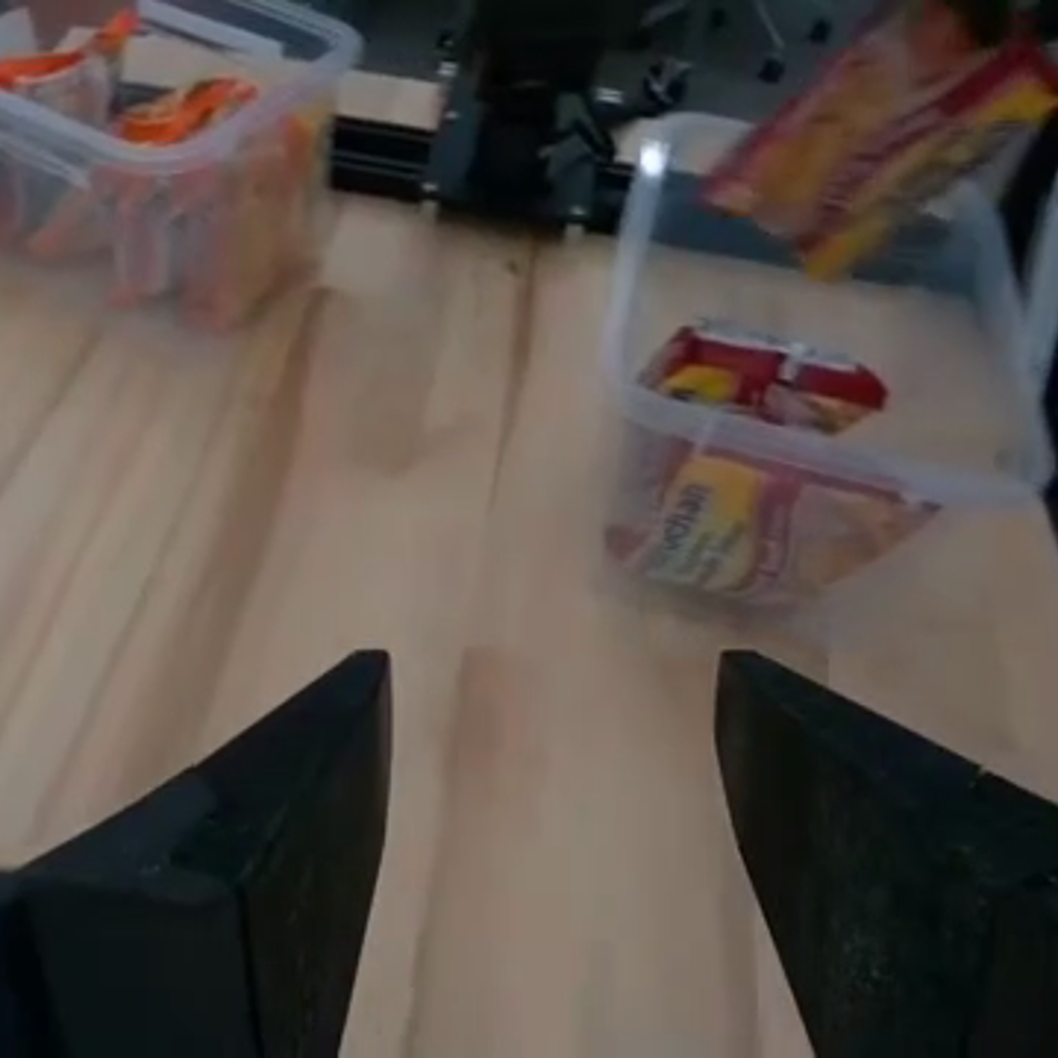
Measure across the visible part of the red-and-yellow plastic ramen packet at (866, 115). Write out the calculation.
True size ~ 8.0 cm
Edge pixels: (825, 71), (937, 191)
Size in pixels = sqrt((937 - 825)**2 + (191 - 71)**2) = 164 px
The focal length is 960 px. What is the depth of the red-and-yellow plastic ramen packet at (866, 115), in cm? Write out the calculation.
Depth = focal length * true size / size in pixels = 960 * 8.0 / 164 = 46.8 cm
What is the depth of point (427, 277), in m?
0.66
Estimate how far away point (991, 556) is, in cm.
55.1
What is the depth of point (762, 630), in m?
0.50
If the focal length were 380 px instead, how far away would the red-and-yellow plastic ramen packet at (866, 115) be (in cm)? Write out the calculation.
Depth = focal length * true size / size in pixels = 380 * 8.0 / 164 = 18.5 cm
